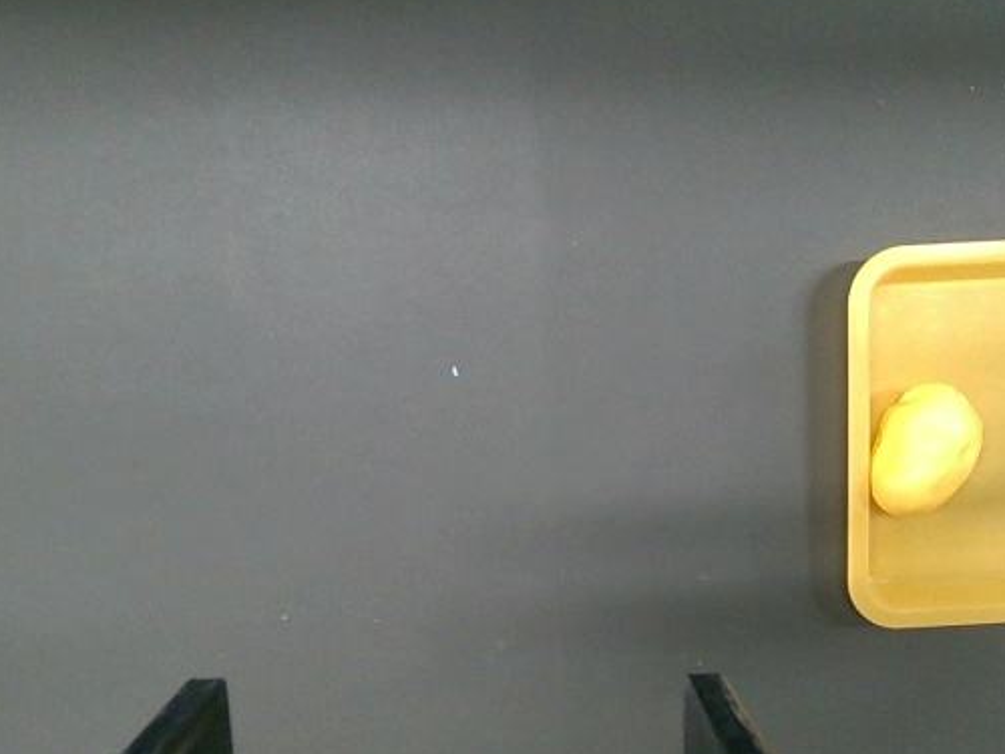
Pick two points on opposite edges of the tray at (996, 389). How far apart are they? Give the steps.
Actual size ≈ 26.4 cm
Edges: (996, 242), (996, 622)
Size in pixels = 622 - 242 = 380 px
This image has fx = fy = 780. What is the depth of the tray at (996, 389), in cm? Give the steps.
Depth = focal length · actual size / size in pixels = 780 · 26.4 / 380 = 54.2 cm
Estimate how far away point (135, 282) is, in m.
0.544
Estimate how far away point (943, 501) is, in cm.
52.6
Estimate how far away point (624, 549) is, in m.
0.567
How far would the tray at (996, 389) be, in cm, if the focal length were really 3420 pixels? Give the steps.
Depth = focal length · actual size / size in pixels = 3420 · 26.4 / 380 = 237.6 cm
